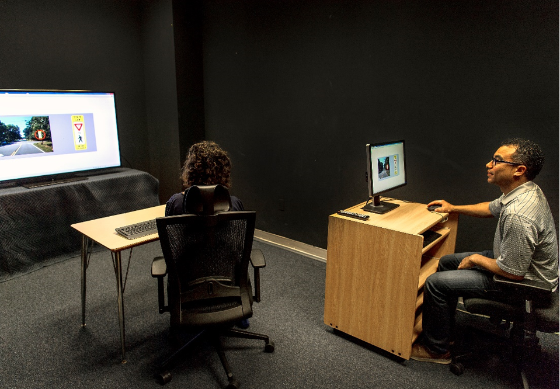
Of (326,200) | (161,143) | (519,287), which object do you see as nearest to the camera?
(519,287)

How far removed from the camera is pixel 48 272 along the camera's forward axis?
120 inches

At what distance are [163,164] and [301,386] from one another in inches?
115

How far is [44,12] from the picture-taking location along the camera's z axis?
328 centimetres

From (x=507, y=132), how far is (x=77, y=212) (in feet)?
11.1

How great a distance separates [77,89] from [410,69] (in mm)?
3019

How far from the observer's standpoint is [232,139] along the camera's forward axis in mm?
3887

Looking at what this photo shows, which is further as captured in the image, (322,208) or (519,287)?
(322,208)

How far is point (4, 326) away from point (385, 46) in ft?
10.3

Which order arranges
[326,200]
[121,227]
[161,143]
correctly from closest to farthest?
[121,227] < [326,200] < [161,143]

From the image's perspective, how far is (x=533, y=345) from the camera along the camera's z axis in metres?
1.87

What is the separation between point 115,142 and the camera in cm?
358

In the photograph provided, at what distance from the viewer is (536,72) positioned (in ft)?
7.30

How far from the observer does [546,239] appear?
5.82ft

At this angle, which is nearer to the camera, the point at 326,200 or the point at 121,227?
the point at 121,227

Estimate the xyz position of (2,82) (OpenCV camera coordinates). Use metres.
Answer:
(-2.30, -0.93, 3.15)

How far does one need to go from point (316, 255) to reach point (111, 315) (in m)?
1.74

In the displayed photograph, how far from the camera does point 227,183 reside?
2.02 meters

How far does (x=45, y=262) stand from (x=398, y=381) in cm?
288

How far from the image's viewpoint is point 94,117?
11.1 ft

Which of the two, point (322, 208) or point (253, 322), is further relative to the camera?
point (322, 208)

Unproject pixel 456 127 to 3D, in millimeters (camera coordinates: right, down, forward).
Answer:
(1192, -452, 2561)

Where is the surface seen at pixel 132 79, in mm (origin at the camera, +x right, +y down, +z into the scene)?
(-1554, -1207, 3986)
